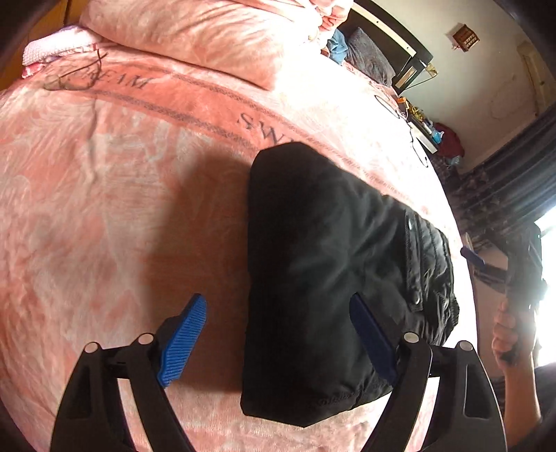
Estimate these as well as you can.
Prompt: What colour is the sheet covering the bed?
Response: Pinkish-orange

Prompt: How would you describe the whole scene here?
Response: This is a bedroom seen from a gripper's camera, with a folded black garment lying on a bed covered in a pink patterned sheet. Pillows sit at the far end of the bed near a dark headboard. On the right, a hand holds another black device in front of dark curtains and a bright window.

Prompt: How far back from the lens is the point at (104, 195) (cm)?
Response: Around 18.4 cm

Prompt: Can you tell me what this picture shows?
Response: A dark folded garment lies on a pinkish patterned bed sheet, with black gripper jaws in the foreground.

